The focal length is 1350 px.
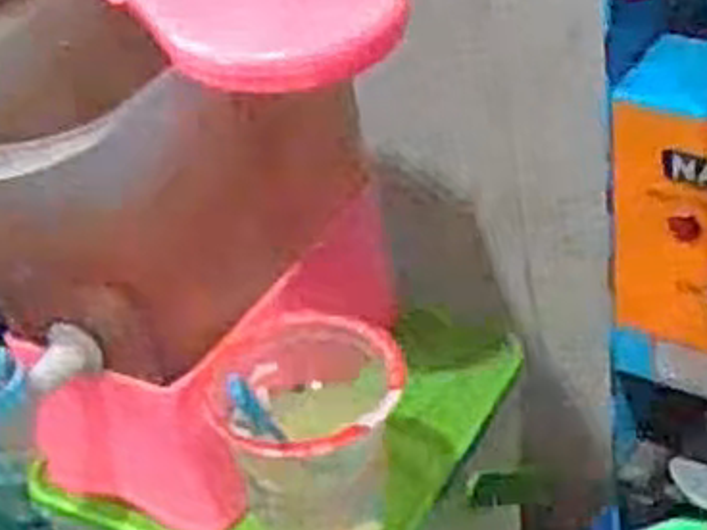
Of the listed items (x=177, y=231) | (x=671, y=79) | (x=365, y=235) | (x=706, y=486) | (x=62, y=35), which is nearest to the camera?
(x=671, y=79)

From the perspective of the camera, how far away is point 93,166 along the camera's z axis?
0.60m

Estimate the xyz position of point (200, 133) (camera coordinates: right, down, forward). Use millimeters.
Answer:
(-69, -60, 632)

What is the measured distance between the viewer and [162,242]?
2.066 ft

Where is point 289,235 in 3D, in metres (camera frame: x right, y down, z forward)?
(-0.032, -0.015, 0.694)

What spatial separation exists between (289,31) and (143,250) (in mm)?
120

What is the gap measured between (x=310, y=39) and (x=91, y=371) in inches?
8.02

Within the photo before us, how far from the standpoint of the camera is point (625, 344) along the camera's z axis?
1.667 ft

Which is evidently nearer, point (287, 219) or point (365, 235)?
point (287, 219)

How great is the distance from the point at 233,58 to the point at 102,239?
0.333ft

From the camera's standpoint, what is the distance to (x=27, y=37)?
0.68 m

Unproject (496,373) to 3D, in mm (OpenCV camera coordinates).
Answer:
(82, 63, 776)

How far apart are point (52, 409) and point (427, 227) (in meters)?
0.37

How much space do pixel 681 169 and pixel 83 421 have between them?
37.4 centimetres

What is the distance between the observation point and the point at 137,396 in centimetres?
67.1

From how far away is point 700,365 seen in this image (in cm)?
49.2

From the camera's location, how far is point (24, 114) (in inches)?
26.77

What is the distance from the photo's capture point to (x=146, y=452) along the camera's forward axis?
699 mm

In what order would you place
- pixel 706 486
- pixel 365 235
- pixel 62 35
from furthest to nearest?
pixel 365 235, pixel 62 35, pixel 706 486

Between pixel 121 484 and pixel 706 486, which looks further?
pixel 121 484

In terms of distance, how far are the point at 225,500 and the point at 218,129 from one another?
193 millimetres

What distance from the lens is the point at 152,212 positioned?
0.62 meters

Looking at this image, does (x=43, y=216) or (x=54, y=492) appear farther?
(x=54, y=492)
